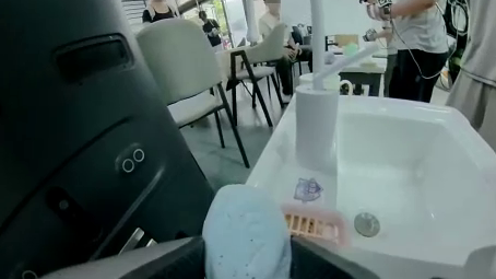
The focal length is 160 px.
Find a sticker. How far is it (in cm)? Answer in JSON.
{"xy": [308, 190], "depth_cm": 20.5}
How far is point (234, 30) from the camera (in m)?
4.18
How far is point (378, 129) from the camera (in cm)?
33.2
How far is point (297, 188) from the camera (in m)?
0.21
